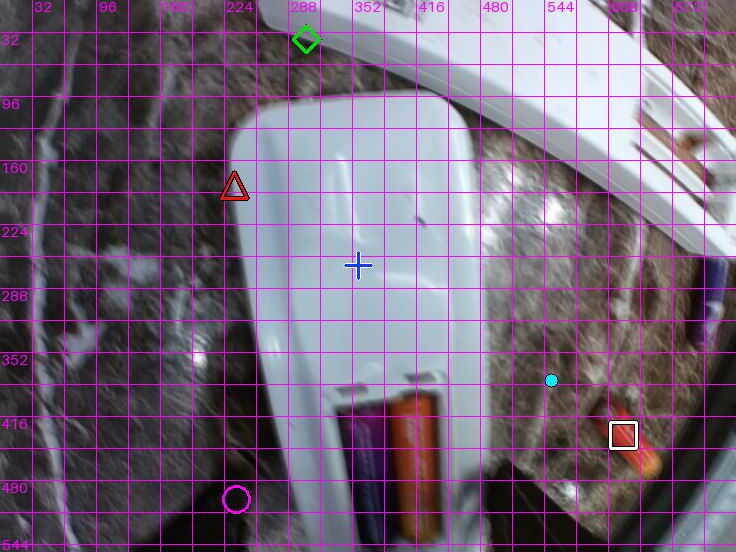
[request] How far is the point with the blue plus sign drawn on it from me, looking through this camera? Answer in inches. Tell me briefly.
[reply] Maybe 2.7 inches.
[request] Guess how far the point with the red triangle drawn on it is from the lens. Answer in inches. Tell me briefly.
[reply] Around 2.7 inches.
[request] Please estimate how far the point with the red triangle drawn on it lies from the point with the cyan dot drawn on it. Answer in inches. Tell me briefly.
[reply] About 3.8 inches apart.
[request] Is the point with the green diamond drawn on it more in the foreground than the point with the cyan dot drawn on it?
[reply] yes
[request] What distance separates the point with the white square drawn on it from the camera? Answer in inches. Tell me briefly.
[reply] About 3.9 inches from the camera.
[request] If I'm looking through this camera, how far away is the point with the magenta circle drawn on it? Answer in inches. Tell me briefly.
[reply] Estimated at 3.0 inches.
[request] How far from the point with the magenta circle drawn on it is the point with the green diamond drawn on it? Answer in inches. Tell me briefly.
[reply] Straight line: 4.1 inches.
